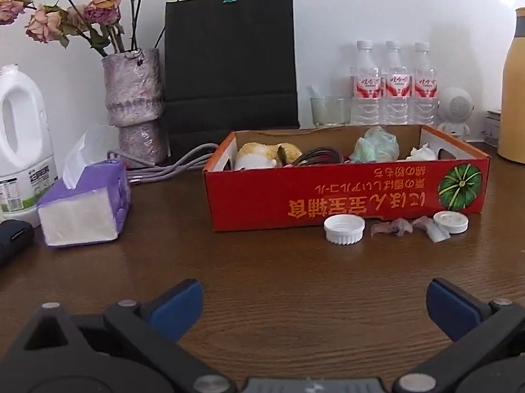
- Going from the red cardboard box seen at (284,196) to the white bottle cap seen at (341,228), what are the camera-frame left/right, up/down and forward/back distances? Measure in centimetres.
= 5.9 to the right, 3.2 down, 1.9 back
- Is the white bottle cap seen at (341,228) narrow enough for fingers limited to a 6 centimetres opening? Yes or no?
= yes
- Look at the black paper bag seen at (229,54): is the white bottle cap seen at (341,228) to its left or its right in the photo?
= right
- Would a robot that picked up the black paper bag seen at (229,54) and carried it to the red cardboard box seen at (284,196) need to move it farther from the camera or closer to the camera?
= closer
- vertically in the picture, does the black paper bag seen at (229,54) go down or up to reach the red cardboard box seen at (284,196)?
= down
